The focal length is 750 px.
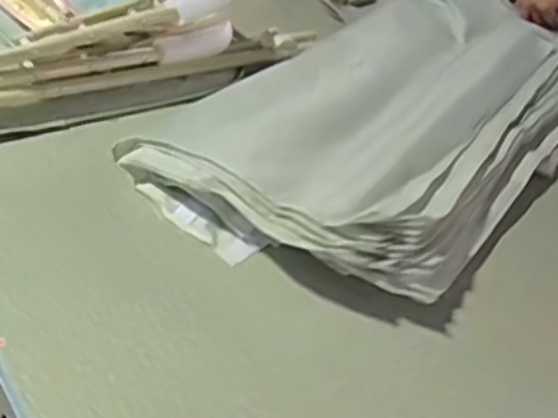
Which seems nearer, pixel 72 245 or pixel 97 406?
pixel 97 406

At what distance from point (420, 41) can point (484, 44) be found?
0.097 m

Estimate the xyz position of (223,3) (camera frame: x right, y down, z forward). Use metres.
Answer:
(-0.078, -0.290, 1.031)

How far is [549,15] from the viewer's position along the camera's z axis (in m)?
1.420

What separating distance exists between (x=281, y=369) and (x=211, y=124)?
12.79 inches

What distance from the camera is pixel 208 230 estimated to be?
0.776 metres

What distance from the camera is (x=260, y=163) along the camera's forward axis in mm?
854

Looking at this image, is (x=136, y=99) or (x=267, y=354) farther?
(x=136, y=99)

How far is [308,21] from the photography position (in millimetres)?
1427

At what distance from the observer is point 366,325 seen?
0.719 m

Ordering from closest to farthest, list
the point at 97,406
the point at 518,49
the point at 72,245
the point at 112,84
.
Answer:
the point at 97,406, the point at 72,245, the point at 112,84, the point at 518,49

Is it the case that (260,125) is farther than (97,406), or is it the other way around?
(260,125)

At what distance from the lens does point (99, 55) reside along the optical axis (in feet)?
3.026

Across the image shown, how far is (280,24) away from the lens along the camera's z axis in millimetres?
1481

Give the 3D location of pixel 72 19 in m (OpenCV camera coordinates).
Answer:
(-0.255, -0.235, 0.890)

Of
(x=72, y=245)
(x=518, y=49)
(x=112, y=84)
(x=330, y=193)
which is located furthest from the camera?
(x=518, y=49)

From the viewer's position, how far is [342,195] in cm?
82.7

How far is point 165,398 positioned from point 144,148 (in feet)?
0.953

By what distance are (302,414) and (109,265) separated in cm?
23.6

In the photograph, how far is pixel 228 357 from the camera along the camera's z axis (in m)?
0.655

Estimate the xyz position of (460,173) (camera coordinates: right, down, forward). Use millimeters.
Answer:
(204, -41, 875)

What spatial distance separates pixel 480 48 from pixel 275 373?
0.714 metres

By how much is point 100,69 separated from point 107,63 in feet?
0.040
